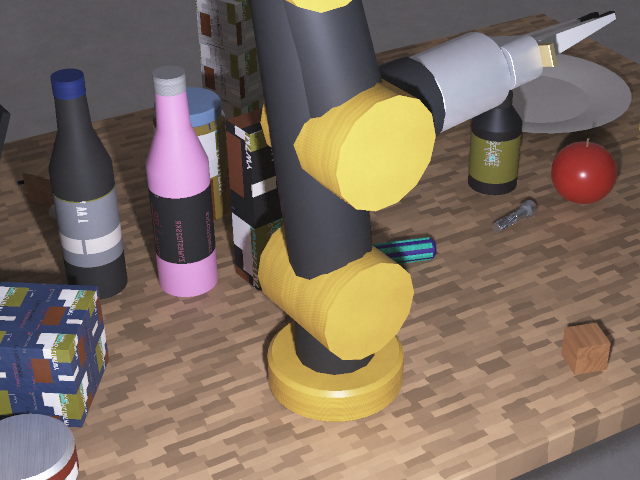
1. Between the box at (50, 350) and the bottle at (495, 149), which is further from where the shot was taken? Answer in a sentence.
The bottle sits farther back.
2. i need the depth for the spot at pixel (501, 132)
Tell me briefly.
1.250 meters or so.
3. What distance separates the box at (50, 350) from the block at (585, 348)? Tell me briefly.
0.464 meters or so.
4. Depth of the block at (585, 348) from the viewer? Answer in a sentence.
The block at (585, 348) sits about 1.015 meters away.
5. Can you tell me which is farther away, the spot at pixel (282, 348) or the spot at pixel (395, 246)? Tell me briefly.
The spot at pixel (395, 246).
6. Compute the depth of the spot at pixel (39, 108) in camera coordinates. Tell me briefly.
Maybe 3.134 meters.
